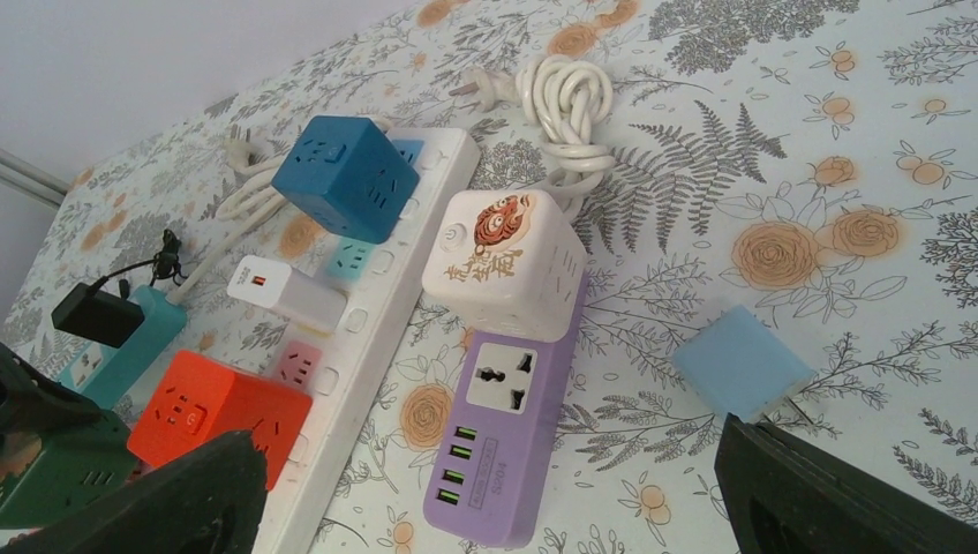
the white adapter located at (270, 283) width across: 3 centimeters
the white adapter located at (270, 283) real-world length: 7 centimeters
